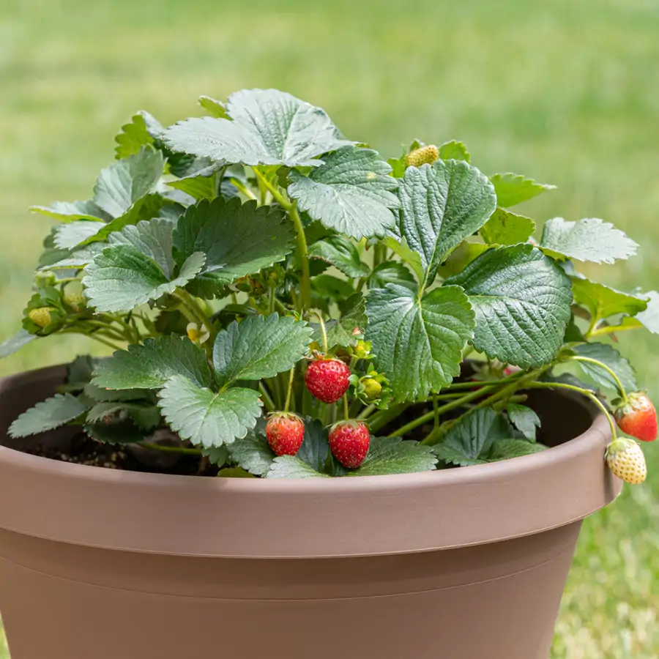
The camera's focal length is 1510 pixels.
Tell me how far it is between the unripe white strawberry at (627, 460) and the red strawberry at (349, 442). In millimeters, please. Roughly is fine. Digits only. 160
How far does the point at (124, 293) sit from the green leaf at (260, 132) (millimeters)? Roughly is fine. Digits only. 127
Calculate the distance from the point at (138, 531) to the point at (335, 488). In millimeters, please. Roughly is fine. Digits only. 104
